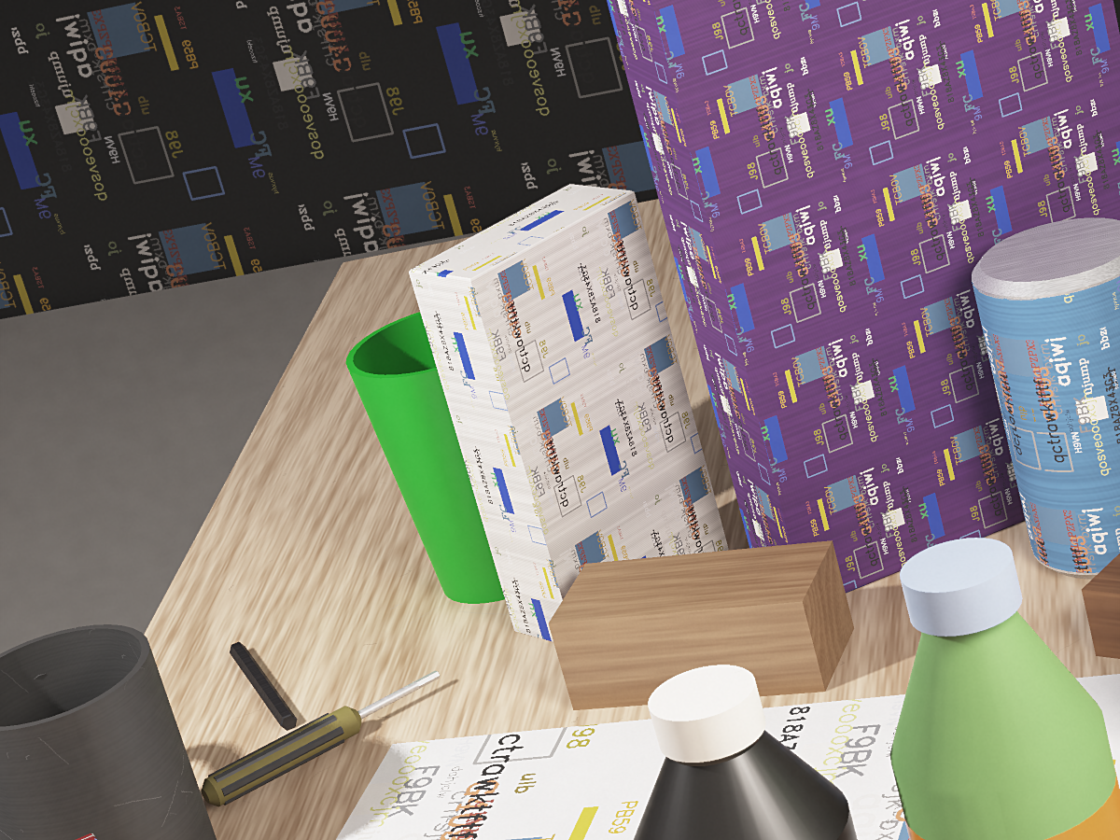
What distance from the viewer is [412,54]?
12.897 ft

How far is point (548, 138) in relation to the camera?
3944mm

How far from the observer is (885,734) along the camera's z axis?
111.8 centimetres

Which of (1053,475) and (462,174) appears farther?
(462,174)

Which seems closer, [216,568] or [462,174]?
[216,568]

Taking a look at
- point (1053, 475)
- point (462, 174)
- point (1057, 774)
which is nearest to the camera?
point (1057, 774)

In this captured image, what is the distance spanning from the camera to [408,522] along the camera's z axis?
1404mm

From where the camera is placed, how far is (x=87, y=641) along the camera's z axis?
1161mm

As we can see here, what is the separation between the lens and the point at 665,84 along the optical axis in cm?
115.2

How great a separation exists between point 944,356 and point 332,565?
0.311 meters

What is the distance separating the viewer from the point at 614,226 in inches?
48.35

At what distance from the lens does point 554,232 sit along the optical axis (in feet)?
3.969

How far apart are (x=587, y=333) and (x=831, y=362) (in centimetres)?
9.7

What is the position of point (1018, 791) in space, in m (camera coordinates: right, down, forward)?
(0.119, 0.096, 0.825)

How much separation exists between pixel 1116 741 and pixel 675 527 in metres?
0.251

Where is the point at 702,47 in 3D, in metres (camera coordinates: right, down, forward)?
(0.051, -0.134, 1.144)

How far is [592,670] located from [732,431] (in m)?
0.115

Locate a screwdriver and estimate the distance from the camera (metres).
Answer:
(295,749), 1.207 metres

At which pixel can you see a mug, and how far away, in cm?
(94, 745), 110.3 cm
